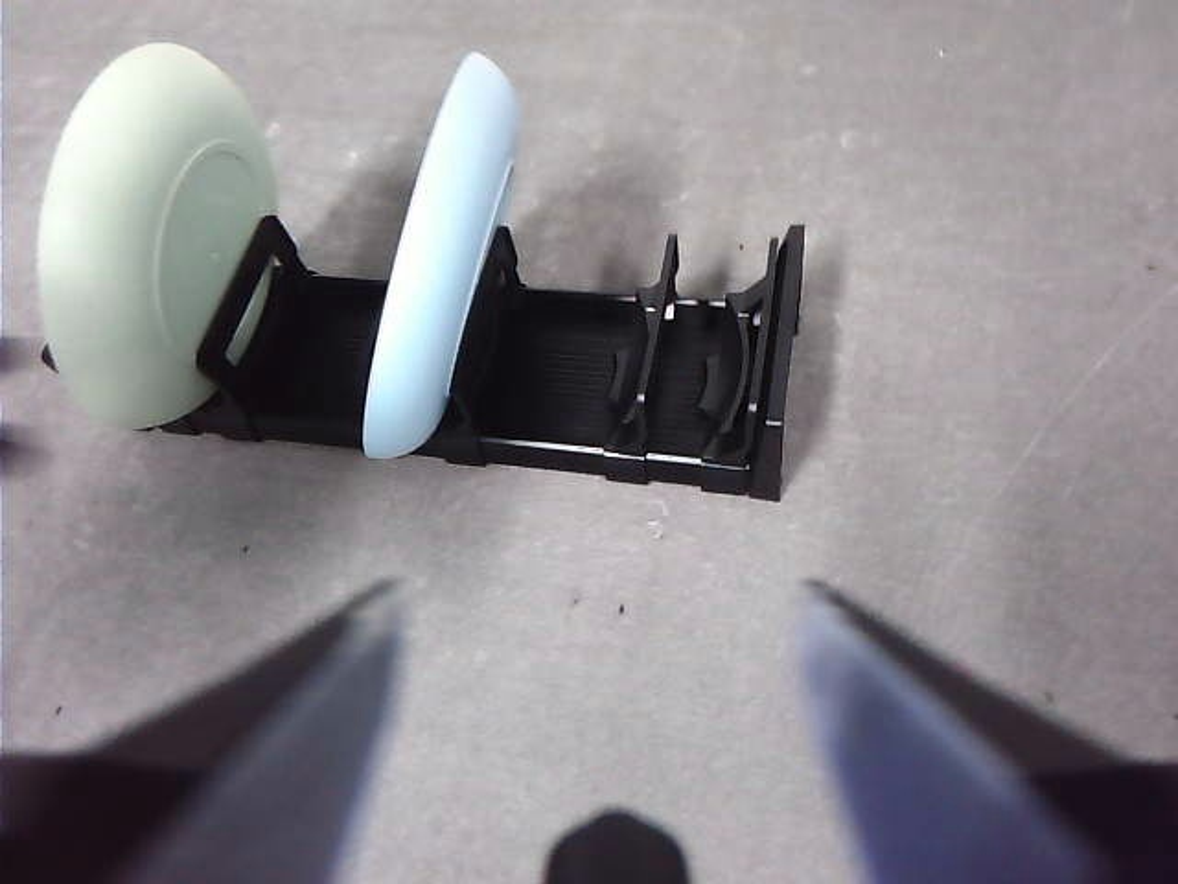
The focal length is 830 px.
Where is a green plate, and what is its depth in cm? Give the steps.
Pixel: (159, 231)
Endpoints: (88, 412), (205, 59)
Apparent size = √((205 - 88)² + (412 - 59)²) = 372 px
Actual size ≈ 18.0 cm
Depth = focal length × actual size / apparent size = 830 × 18.0 / 372 = 40.2 cm
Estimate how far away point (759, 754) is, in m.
0.379
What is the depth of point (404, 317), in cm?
32.2
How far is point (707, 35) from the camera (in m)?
0.621
